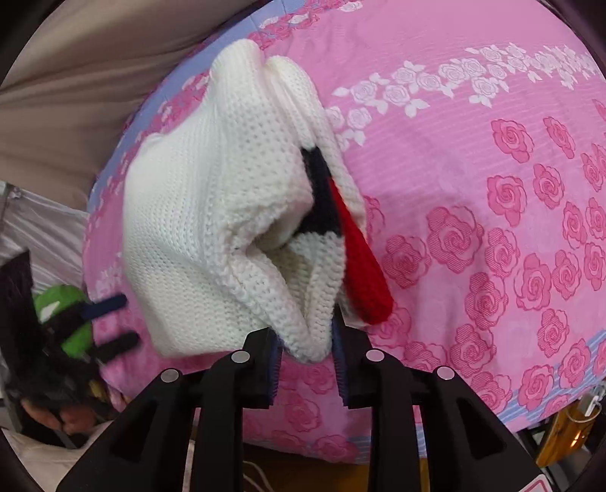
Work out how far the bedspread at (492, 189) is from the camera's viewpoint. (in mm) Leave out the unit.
111
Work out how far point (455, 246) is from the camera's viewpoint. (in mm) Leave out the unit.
122
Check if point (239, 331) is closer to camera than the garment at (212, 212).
No
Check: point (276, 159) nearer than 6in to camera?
Yes
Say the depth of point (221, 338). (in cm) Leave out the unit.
14
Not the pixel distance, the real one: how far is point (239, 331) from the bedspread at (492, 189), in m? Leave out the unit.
0.19
